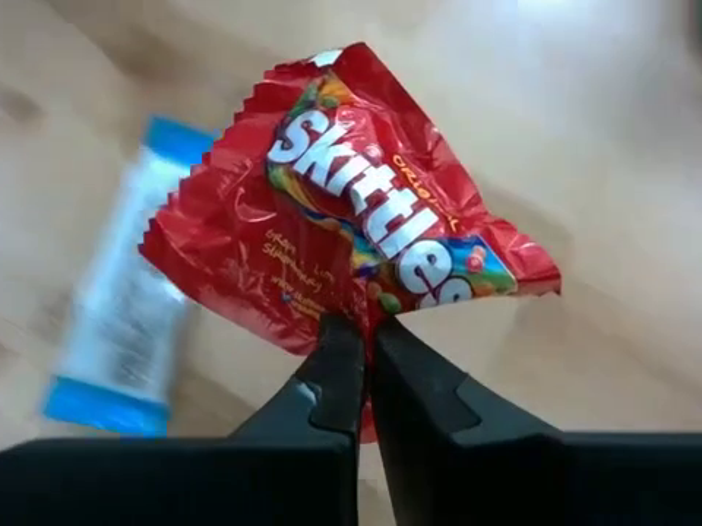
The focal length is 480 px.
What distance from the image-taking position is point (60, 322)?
0.146 metres

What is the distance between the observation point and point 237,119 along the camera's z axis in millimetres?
108

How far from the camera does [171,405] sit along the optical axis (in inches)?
5.60

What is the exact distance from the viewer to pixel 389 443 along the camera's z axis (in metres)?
0.088

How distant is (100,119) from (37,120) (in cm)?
2.2

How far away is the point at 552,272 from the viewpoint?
3.89 inches

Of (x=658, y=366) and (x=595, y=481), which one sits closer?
(x=595, y=481)

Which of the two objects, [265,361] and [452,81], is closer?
[265,361]

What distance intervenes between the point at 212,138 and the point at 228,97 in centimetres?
2.2

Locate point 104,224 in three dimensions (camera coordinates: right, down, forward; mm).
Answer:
(-81, -13, 153)

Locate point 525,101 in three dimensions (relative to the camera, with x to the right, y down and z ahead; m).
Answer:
(0.061, -0.056, 0.167)

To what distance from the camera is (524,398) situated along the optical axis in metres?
0.148

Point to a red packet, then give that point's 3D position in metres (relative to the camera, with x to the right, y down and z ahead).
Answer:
[353, 219], at (0.000, -0.009, 0.094)

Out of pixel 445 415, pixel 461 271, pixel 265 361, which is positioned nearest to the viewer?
pixel 445 415

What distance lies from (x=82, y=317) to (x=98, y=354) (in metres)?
0.011

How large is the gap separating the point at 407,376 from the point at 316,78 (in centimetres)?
6.4

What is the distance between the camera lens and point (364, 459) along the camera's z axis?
0.142m

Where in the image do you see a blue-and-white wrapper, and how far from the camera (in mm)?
(126,320), 133 mm

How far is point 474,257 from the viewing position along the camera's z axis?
93 mm
